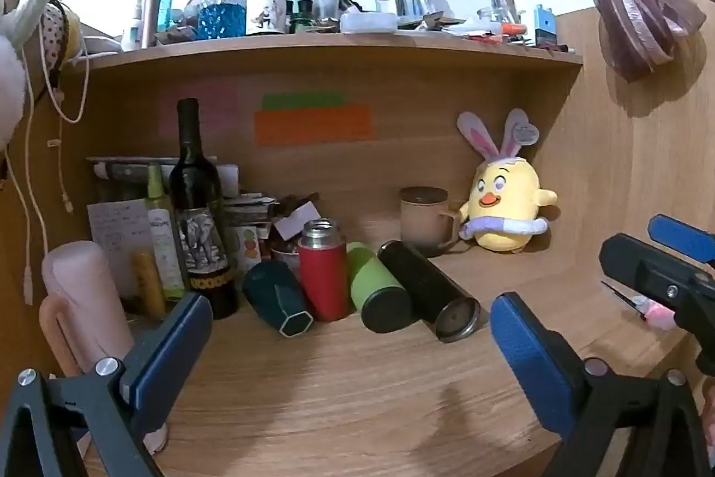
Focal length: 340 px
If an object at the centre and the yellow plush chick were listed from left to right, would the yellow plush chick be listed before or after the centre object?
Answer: after
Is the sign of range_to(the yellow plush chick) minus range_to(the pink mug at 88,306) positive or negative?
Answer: positive
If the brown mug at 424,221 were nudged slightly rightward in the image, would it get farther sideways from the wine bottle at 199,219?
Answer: yes
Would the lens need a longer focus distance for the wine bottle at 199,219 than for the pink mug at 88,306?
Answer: yes
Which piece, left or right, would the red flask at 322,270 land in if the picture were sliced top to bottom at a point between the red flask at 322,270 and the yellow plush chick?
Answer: left
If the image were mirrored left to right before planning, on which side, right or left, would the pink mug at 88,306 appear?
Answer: right
